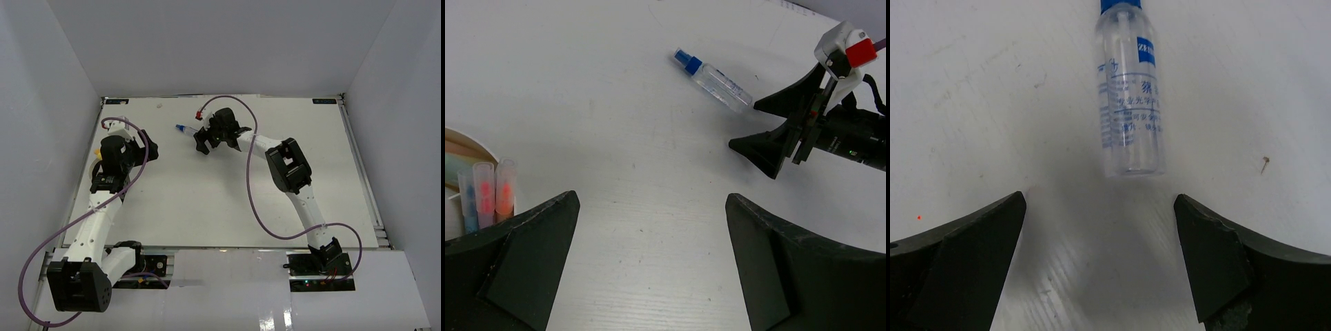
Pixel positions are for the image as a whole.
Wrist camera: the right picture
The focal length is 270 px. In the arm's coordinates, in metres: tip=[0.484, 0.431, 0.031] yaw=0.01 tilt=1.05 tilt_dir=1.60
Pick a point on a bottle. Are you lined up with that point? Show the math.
Bottle: pixel (1128, 104)
Going straight down, the gripper lands at: (1099, 199)
Gap right in the image ≈ 0.015 m
Gap up in the image ≈ 0.044 m
Image right, in the arm's axes = (cos(yaw), sin(yaw)) = (cos(0.01), sin(0.01)) = (1.000, 0.010)
Image up, in the arm's axes = (-sin(yaw), cos(yaw)) = (-0.010, 1.000)
Move = gap right * image right + gap up * image up = 0.015 * (1.000, 0.010) + 0.044 * (-0.010, 1.000) = (0.015, 0.044) m
New position = tip + move = (0.484, 0.431) + (0.015, 0.044) = (0.499, 0.475) m
Length of the move = sqrt(0.015^2 + 0.044^2) = 0.046 m
Lined up (within 0.02 m)? 0.046 >= 0.02, so no
